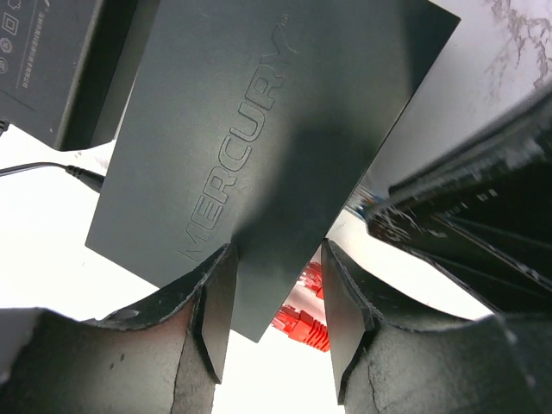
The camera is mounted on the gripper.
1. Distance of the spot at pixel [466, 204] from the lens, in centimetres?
9.9 cm
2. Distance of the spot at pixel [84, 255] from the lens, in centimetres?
20.0 cm
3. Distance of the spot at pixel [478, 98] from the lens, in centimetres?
13.9 cm
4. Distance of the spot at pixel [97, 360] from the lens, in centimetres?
4.3 cm
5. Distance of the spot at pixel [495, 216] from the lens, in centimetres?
9.4 cm
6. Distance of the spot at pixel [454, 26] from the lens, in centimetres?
11.1 cm
